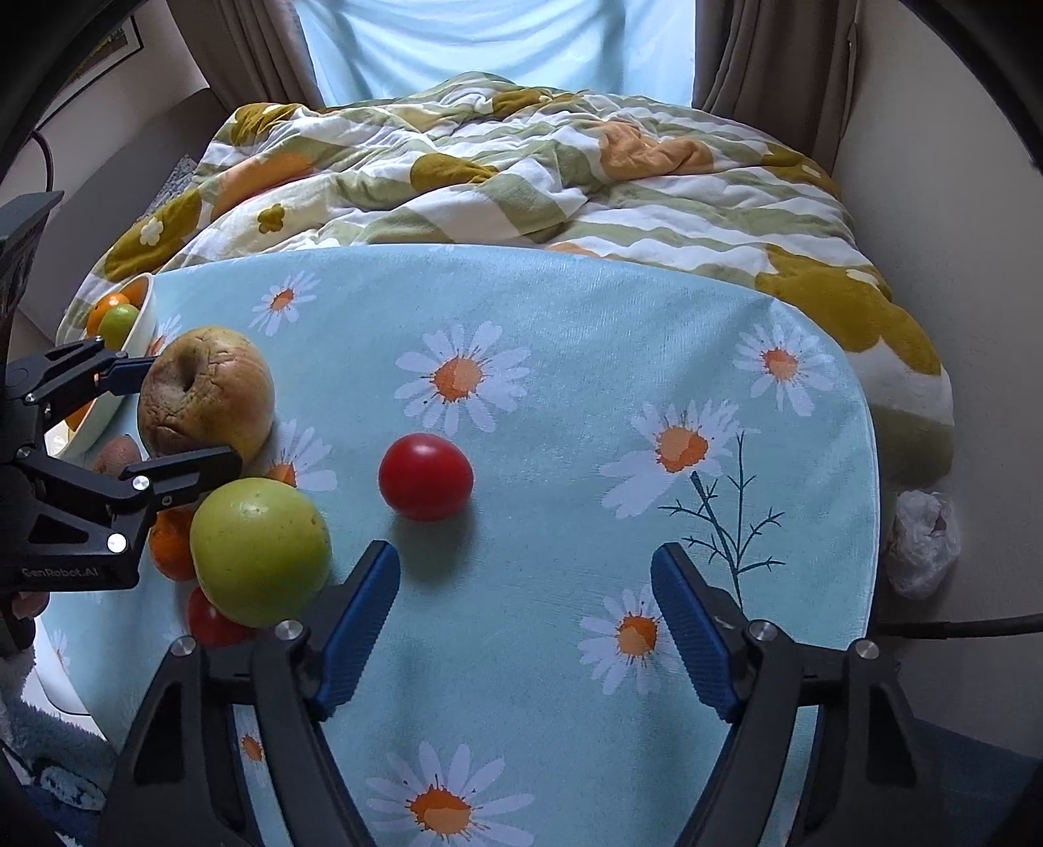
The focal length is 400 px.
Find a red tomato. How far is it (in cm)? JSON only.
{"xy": [425, 477], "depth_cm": 12.9}
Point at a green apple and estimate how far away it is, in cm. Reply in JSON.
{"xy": [261, 550], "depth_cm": 10.1}
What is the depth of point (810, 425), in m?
0.14
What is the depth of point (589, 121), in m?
0.53
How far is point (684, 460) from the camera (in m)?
0.15
